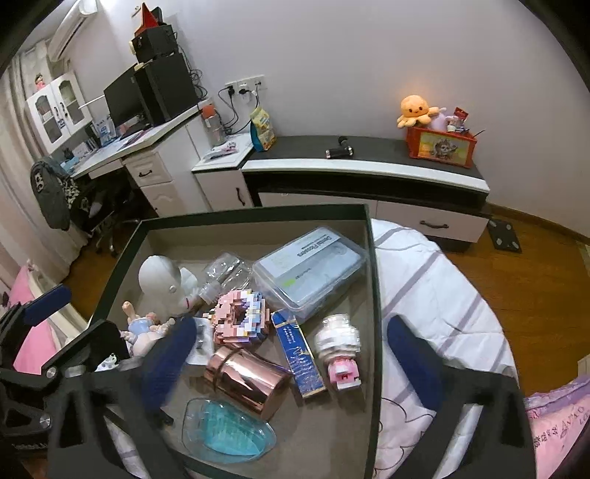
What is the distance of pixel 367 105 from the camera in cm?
92.7

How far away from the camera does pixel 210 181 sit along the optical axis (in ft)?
3.700

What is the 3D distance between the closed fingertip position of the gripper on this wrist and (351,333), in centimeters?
4.8

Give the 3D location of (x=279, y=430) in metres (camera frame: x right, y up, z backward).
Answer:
(-0.008, -0.139, -0.139)

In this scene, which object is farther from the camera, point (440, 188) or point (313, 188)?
point (313, 188)

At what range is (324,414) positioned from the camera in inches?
5.60

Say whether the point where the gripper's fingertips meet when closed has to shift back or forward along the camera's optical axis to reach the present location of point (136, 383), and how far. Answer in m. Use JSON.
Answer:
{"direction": "back", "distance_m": 0.076}

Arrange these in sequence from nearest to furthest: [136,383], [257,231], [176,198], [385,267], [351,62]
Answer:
[136,383]
[385,267]
[257,231]
[351,62]
[176,198]

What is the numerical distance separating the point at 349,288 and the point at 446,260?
0.385 ft

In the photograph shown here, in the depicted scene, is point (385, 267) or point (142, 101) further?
point (142, 101)

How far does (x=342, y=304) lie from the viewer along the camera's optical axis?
20.1cm

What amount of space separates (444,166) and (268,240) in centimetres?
100.4

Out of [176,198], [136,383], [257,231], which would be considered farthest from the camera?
[176,198]

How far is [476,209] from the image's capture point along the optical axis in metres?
0.780

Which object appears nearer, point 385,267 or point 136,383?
point 136,383

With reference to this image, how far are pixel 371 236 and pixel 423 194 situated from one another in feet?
2.908

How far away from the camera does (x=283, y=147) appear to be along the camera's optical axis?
1.100 meters

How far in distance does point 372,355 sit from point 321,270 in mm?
80

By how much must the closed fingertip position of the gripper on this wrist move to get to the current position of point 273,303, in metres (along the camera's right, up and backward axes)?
(-0.015, -0.006, -0.060)

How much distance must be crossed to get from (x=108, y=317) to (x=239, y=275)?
0.170 meters

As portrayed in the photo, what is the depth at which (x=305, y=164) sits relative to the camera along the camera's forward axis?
0.946 metres

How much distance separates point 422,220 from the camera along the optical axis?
93.3 centimetres

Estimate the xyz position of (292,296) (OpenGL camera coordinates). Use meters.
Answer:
(0.002, -0.033, -0.174)

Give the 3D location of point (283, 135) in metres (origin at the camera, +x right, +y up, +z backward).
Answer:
(-0.037, 0.688, -1.208)

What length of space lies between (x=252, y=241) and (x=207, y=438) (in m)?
0.206

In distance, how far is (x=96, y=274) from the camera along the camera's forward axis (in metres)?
1.386

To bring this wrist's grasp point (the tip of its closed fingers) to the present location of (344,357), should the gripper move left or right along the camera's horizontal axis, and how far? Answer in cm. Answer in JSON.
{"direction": "right", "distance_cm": 3.6}
